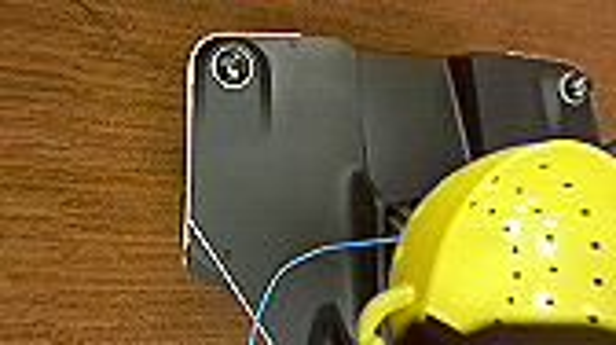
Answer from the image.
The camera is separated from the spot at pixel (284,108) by 45.0 cm.
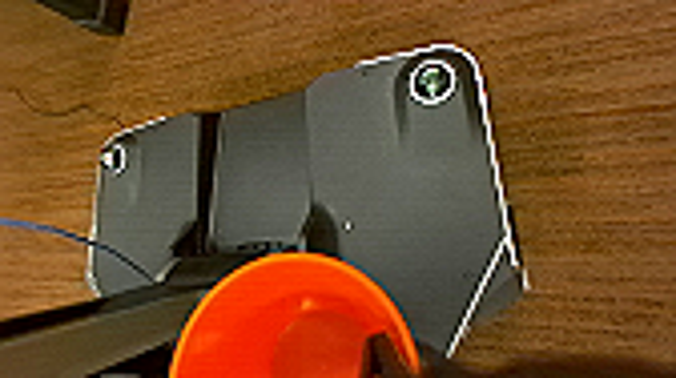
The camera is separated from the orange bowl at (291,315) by 17.8 cm.
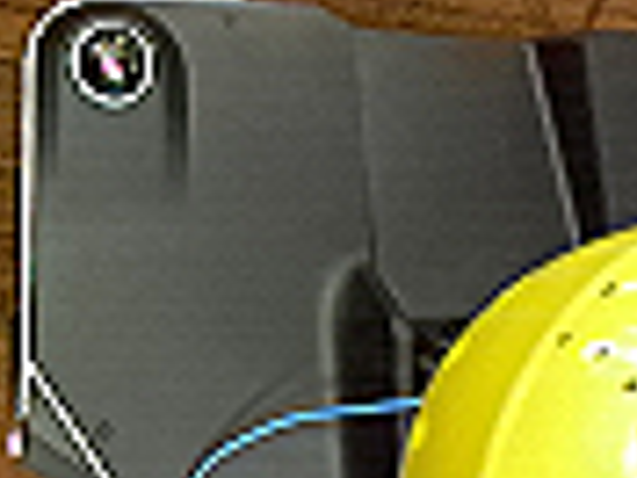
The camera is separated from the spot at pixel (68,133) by 41.9 cm.
